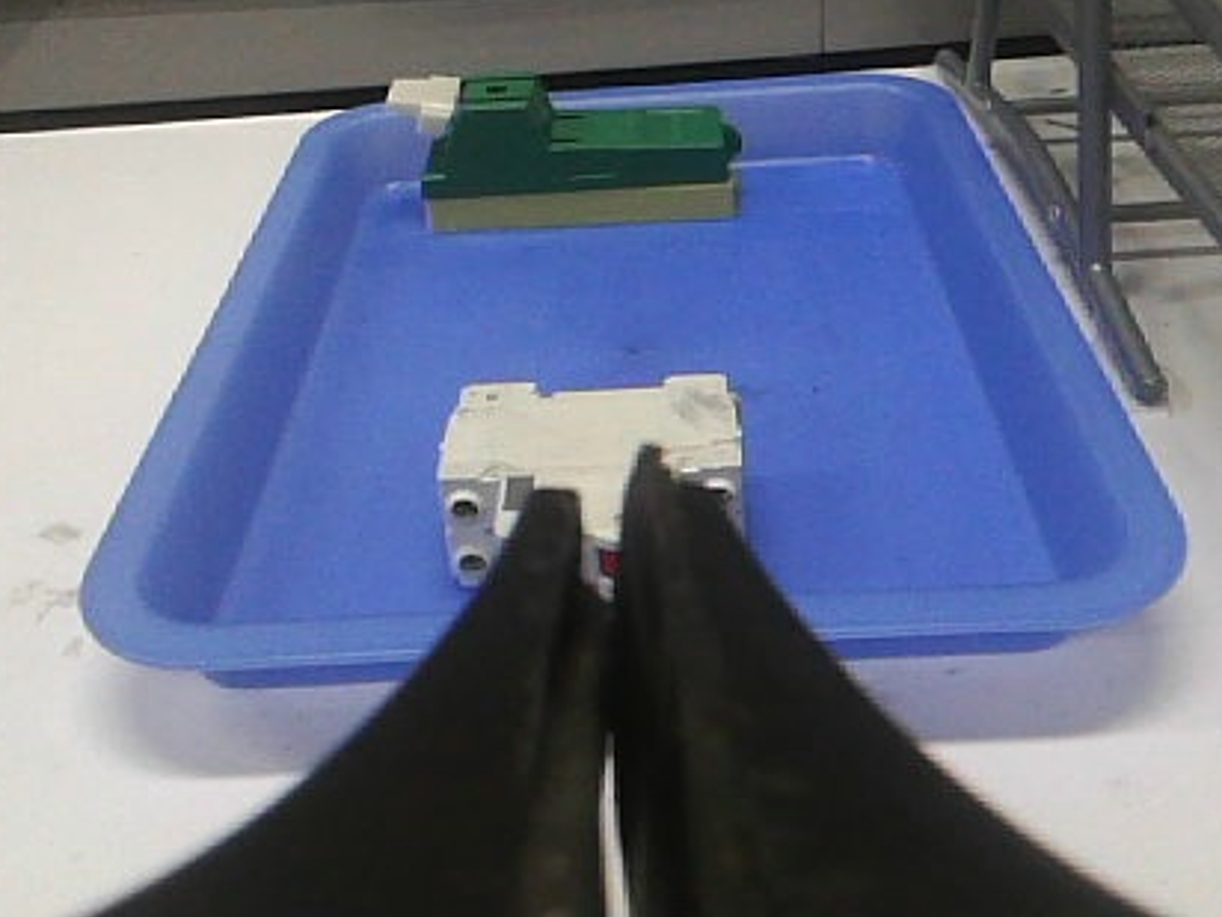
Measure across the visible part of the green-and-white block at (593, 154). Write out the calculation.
True span ≈ 11.5 cm
Edges: (431, 154), (737, 154)
Apparent span = 737 - 431 = 306 px
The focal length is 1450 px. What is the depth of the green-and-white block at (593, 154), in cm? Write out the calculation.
Depth = focal length · true span / apparent span = 1450 · 11.5 / 306 = 54.5 cm
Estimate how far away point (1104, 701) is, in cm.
33.1
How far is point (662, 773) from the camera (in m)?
0.09
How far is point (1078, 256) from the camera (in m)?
0.48
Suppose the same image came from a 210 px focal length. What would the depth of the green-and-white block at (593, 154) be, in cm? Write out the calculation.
Depth = focal length · true span / apparent span = 210 · 11.5 / 306 = 7.9 cm
